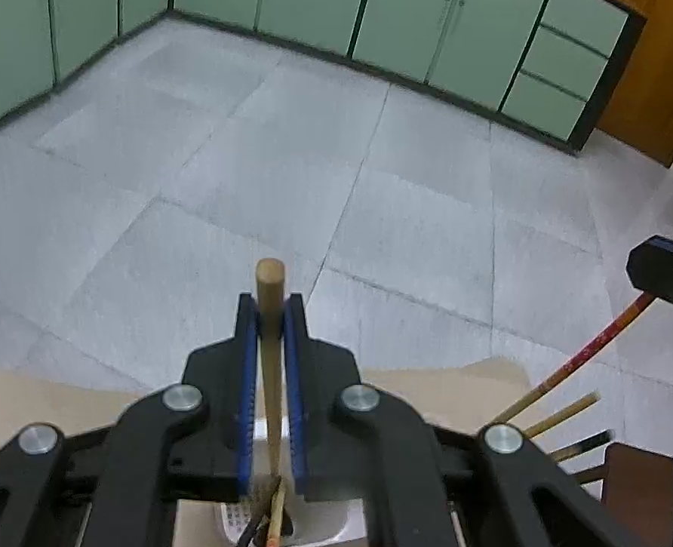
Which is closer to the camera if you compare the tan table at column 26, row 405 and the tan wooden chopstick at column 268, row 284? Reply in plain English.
Of the tan table at column 26, row 405 and the tan wooden chopstick at column 268, row 284, the one in front from the camera's view is the tan wooden chopstick.

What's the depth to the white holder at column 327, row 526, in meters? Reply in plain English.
The white holder at column 327, row 526 lies at roughly 0.318 m from the camera.

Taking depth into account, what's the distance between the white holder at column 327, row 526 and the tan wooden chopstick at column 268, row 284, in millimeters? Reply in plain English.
distance from the white holder at column 327, row 526 to the tan wooden chopstick at column 268, row 284 is roughly 285 mm

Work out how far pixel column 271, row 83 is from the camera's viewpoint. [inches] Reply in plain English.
The depth of pixel column 271, row 83 is 68.1 in.

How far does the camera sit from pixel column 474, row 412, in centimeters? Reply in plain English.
The z-distance from the camera to pixel column 474, row 412 is 45.0 cm.

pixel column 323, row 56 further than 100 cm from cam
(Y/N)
Y

